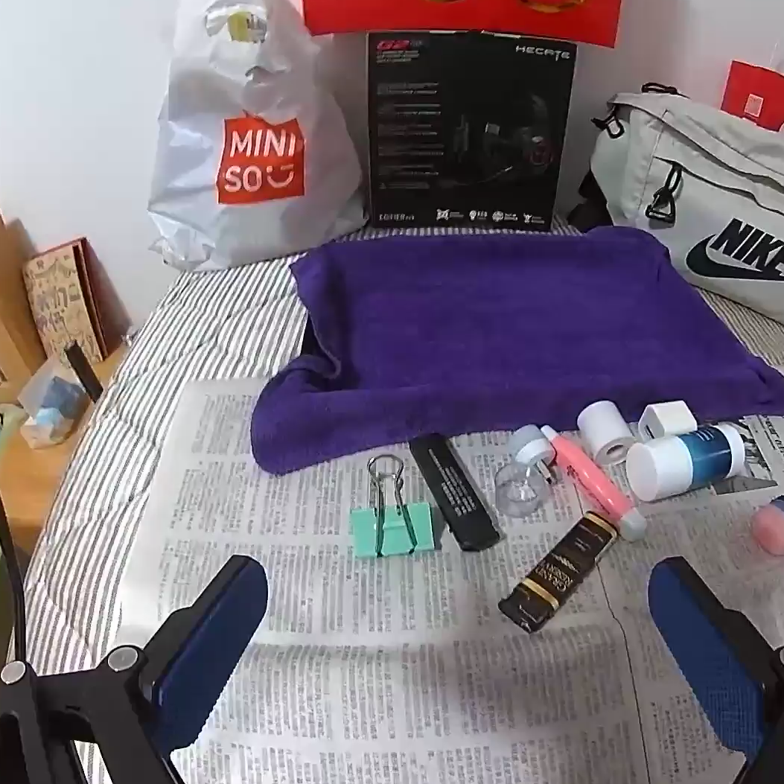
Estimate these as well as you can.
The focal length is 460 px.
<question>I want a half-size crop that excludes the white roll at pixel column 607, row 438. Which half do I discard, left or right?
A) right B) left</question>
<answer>A) right</answer>
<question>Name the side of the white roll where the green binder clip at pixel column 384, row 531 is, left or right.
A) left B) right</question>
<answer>A) left</answer>
